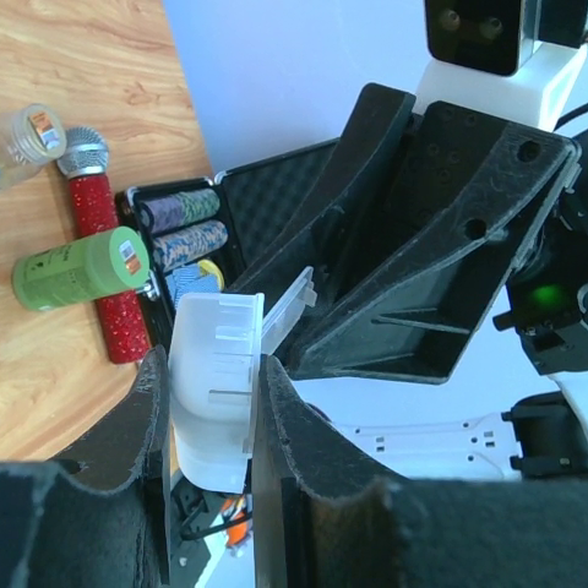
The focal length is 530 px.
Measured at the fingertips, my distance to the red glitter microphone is 40 centimeters.
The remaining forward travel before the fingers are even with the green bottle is 19 centimeters.
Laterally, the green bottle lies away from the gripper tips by 10 centimeters left.
